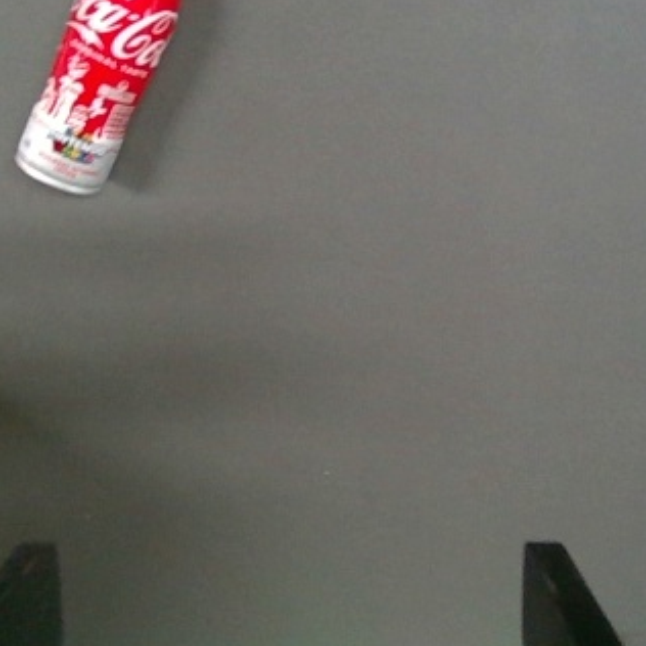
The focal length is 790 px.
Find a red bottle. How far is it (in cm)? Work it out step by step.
Pixel: (125, 5)
Opposite edges: (72, 3), (167, 46)
Span in pixels = sqrt((167 - 72)^2 + (46 - 3)^2) = 104 px
Actual span ≈ 5.3 cm
Distance = focal length * actual span / span in pixels = 790 * 5.3 / 104 = 40.3 cm
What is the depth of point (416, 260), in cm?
50.6
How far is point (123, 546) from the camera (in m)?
0.583
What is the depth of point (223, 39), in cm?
46.4
